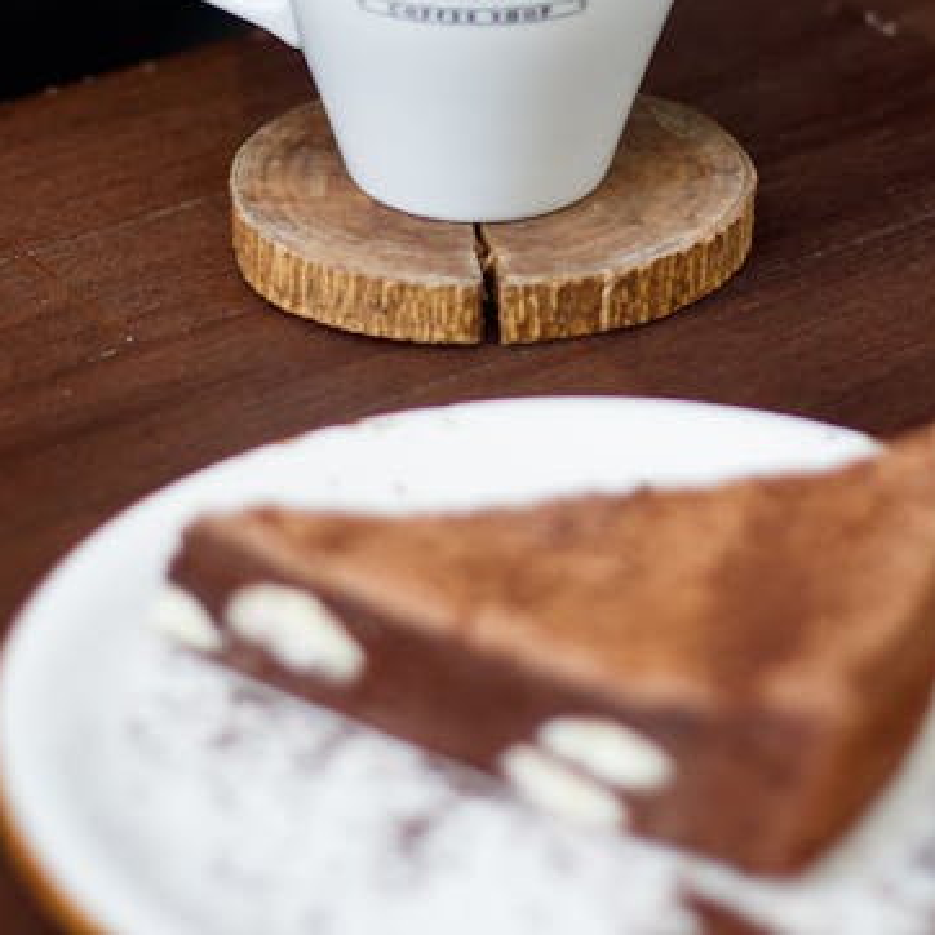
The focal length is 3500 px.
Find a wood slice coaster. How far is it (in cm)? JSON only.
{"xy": [494, 262], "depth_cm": 62.9}
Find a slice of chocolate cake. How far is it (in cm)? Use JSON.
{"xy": [621, 641], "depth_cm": 50.3}
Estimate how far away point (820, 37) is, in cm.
73.8
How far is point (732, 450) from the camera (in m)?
0.558
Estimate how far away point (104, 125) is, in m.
0.704
